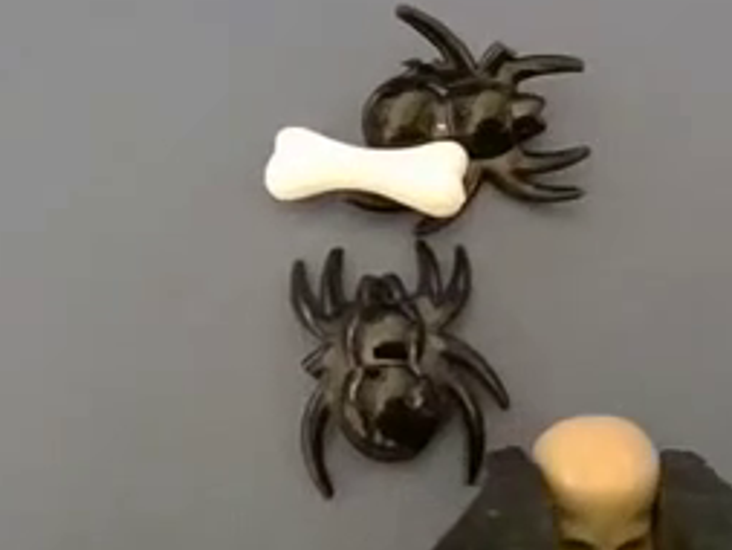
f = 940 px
(1) depth check: the white bone at pixel (368, 169) beyond the pale tan skull at pixel (597, 519)? True or false?
Solution: true
(2) What's the depth to the spot at pixel (415, 285)? Report lengths in metres. Digits only.
Solution: 0.12
(3) How far apart, point to point, are the white bone at pixel (368, 169) and the pale tan skull at pixel (597, 519)? Report lengths in metres. Digits only.
Solution: 0.05
(4) Can you tell how far the spot at pixel (96, 502) is from the camera? Report lengths in metres. Digits only.
Solution: 0.11
(5) Give the 3D distance separating the spot at pixel (496, 65) and the spot at pixel (96, 502). Report lengths in metres. Digits only.
Solution: 0.07
